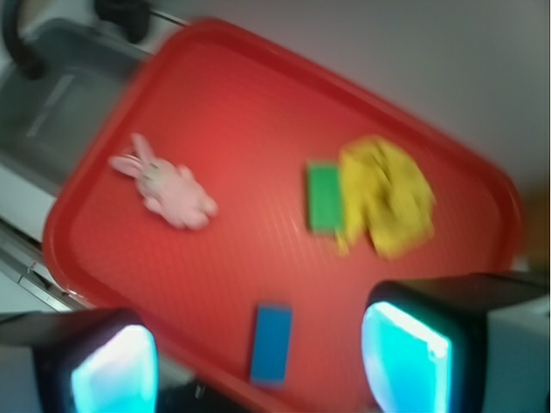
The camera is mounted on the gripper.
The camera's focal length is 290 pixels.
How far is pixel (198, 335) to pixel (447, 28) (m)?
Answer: approx 0.424 m
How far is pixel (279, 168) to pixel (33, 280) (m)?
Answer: approx 0.252 m
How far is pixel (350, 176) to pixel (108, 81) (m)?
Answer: approx 0.262 m
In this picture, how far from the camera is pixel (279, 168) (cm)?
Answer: I'd estimate 27.2 cm.
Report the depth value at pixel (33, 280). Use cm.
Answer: It's about 24.6 cm away.
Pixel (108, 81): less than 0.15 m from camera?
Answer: Nope.
